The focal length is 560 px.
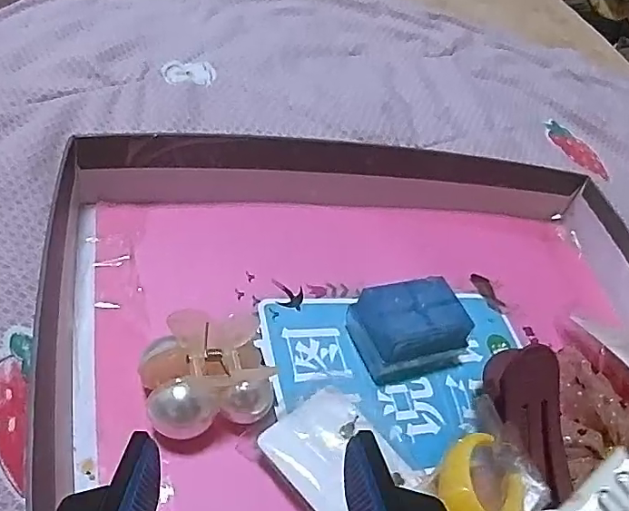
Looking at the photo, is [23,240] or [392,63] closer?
[23,240]

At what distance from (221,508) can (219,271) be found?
10.4cm

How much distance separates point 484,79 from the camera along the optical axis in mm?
468

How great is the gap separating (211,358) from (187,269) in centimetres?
6.7

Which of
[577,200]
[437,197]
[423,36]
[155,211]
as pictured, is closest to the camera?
[155,211]

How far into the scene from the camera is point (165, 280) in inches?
8.98

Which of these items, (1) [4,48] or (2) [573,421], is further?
(1) [4,48]

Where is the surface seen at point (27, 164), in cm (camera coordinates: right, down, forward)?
(-13.7, -4.7, 24.3)

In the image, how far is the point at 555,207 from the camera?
336 millimetres

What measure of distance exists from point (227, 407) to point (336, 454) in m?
0.040

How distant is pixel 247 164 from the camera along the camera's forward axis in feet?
0.859

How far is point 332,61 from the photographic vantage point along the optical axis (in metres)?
0.400

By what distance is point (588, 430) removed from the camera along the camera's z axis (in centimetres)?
21.1

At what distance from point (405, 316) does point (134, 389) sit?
0.106 metres

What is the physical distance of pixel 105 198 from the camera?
0.806 feet

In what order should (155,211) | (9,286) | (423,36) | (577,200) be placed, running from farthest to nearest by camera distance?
(423,36)
(577,200)
(155,211)
(9,286)

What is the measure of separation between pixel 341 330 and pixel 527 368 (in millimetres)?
79

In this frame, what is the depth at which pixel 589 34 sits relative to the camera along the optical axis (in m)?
0.794

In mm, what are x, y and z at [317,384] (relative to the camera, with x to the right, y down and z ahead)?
(1, 49, 211)

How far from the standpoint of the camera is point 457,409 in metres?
0.219

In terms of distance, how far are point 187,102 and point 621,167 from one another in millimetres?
365

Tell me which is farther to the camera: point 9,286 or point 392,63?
point 392,63

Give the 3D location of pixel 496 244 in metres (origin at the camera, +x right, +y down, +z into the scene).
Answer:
(0.103, -0.008, 0.308)
